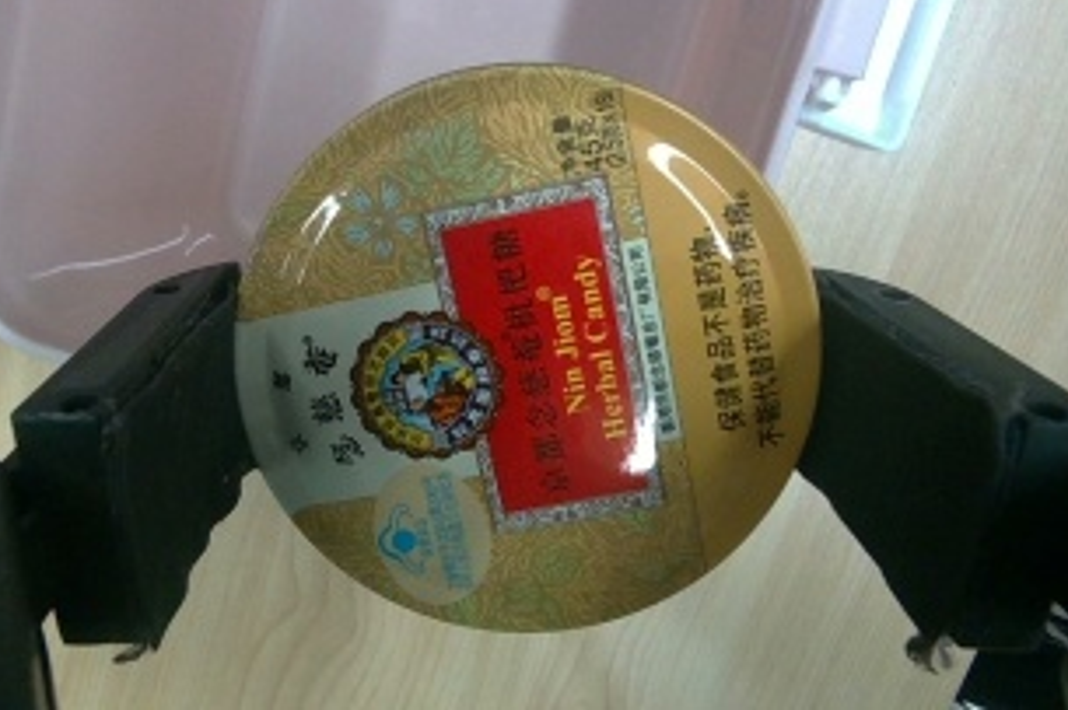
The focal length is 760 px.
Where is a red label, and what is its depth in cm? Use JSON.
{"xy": [526, 260], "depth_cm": 8.6}
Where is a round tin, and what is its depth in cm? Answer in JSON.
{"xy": [526, 334], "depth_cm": 8.7}
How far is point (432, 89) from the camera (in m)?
0.085
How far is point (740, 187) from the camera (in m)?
0.085
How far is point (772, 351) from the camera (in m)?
0.088
